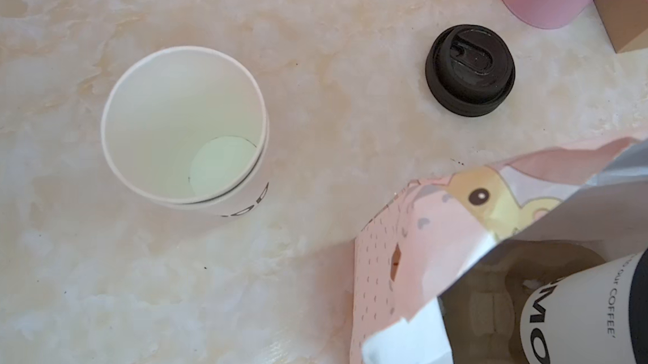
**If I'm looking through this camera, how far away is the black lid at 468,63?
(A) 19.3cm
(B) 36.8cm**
(B) 36.8cm

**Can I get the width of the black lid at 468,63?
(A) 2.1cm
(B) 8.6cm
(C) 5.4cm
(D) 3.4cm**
(B) 8.6cm

